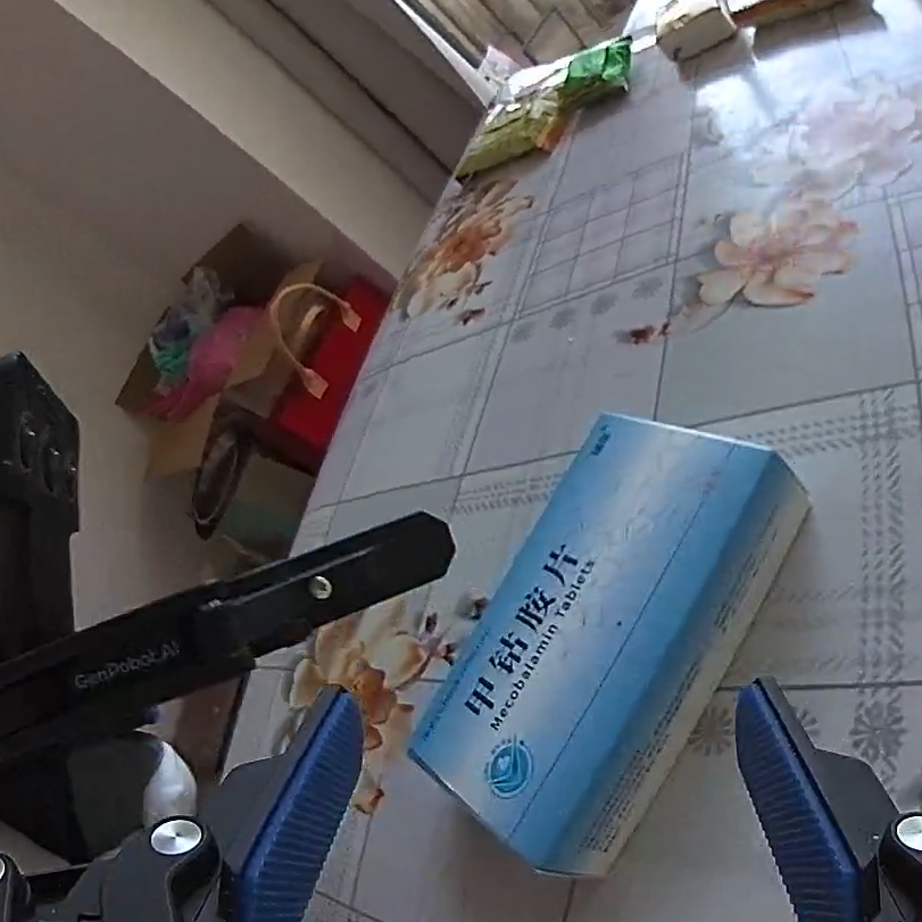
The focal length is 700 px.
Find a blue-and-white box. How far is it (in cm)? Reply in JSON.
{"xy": [619, 616], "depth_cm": 19.2}
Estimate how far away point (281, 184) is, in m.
1.094
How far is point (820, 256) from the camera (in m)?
0.250
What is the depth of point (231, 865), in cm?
7.4
